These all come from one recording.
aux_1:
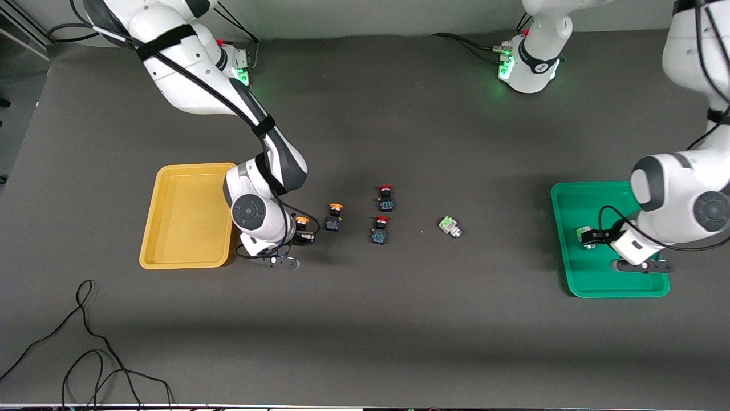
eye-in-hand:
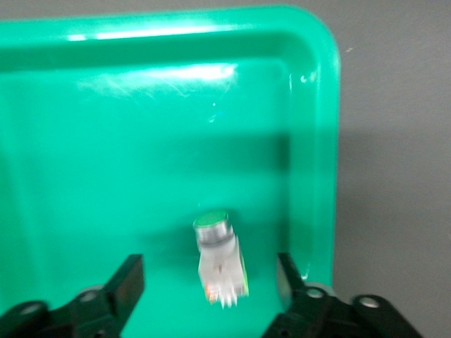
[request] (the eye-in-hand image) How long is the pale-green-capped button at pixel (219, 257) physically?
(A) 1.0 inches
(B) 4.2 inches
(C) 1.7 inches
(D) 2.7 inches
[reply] D
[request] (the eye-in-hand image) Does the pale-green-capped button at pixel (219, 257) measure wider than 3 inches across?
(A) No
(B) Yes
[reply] A
